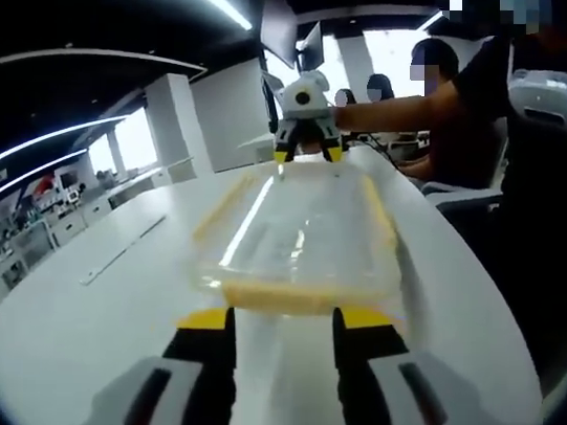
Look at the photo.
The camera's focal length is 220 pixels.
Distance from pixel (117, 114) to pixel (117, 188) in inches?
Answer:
134.0 inches
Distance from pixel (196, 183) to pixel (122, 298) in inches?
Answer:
26.1 inches
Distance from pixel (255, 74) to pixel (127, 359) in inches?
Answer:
211.3 inches
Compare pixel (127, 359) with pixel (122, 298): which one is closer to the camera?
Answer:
pixel (127, 359)
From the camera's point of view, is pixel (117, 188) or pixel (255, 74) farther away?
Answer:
pixel (255, 74)
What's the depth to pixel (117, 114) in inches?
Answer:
167.9 inches
